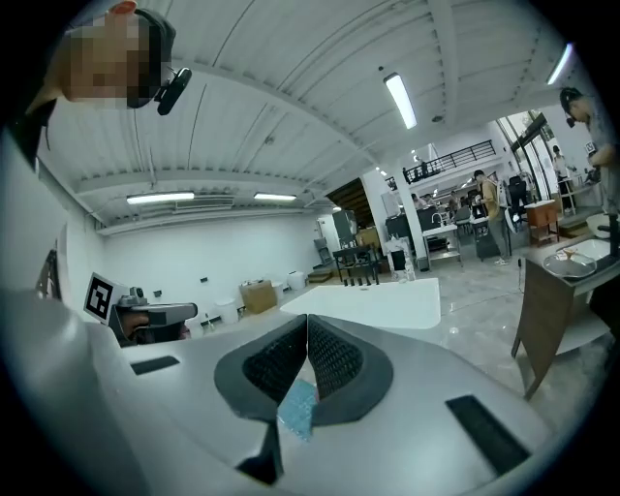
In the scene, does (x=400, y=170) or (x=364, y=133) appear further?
(x=400, y=170)

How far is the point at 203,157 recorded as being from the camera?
5.564 feet

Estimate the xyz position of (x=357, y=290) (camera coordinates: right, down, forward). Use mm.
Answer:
(501, 475, 1446)

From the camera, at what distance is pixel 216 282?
3091 mm

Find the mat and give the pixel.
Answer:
[298,408]

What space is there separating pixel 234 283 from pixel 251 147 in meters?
3.052

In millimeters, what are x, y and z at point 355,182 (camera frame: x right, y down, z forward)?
(1330, -1845, 4019)

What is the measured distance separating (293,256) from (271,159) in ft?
10.093

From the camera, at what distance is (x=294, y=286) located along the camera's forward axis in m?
4.165

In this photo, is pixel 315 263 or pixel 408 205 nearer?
pixel 408 205

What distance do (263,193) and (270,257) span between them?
6.383 ft

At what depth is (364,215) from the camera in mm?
4837

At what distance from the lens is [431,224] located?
2.548 metres

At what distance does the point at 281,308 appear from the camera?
4.950 feet

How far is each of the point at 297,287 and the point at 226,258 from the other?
2.122 m

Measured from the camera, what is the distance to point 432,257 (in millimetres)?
2463

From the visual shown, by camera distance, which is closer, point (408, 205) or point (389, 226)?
point (408, 205)

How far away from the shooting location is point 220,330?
2.419m
